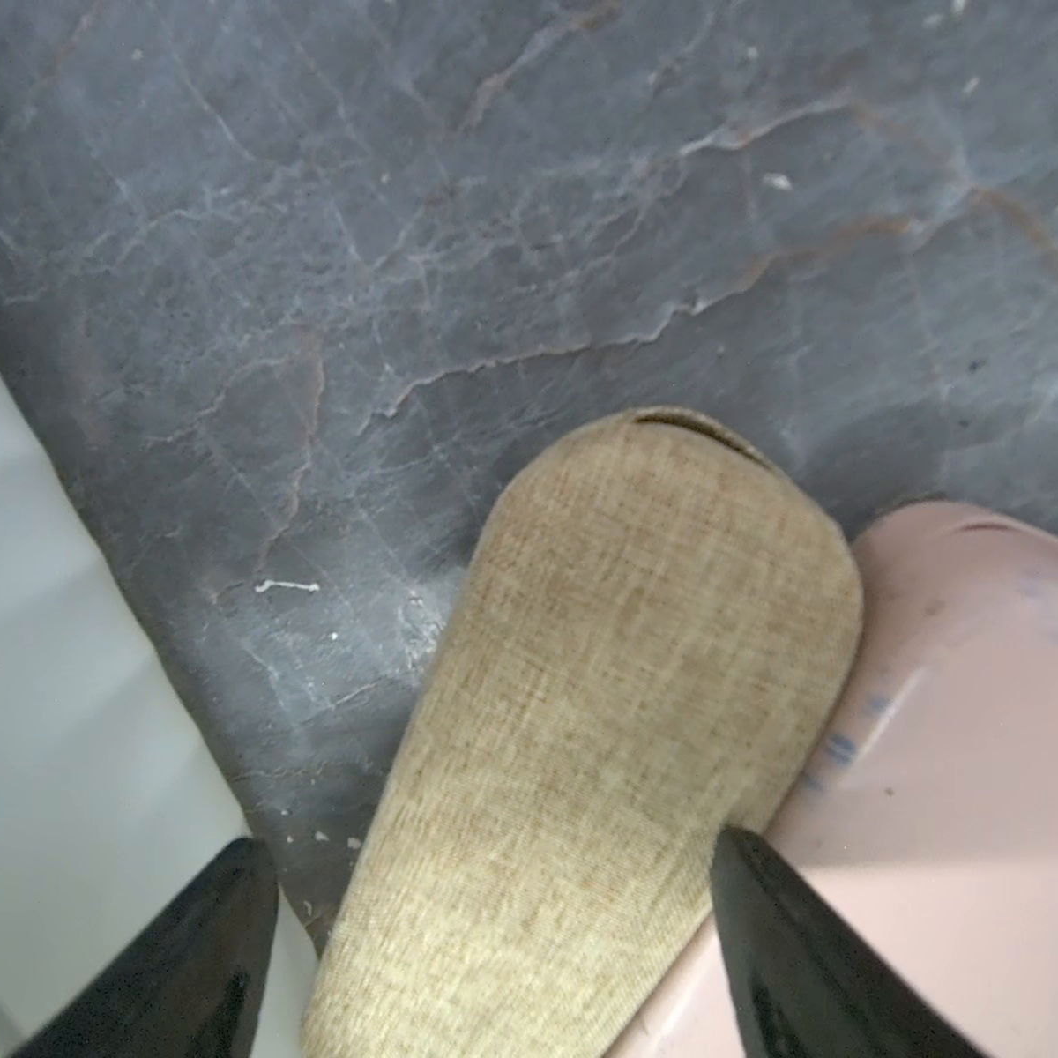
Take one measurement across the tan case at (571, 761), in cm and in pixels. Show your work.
Physical span ~ 5.6 cm
Edges: (418, 702), (753, 831)
Apparent span = sqrt((753 - 418)**2 + (831 - 702)**2) = 359 px
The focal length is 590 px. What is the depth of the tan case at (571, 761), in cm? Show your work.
Depth = focal length * physical span / apparent span = 590 * 5.6 / 359 = 9.2 cm
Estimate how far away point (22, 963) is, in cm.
8.4
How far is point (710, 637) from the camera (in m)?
0.085
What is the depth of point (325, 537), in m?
0.125
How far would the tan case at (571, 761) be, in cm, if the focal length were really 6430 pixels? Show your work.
Depth = focal length * physical span / apparent span = 6430 * 5.6 / 359 = 100.3 cm
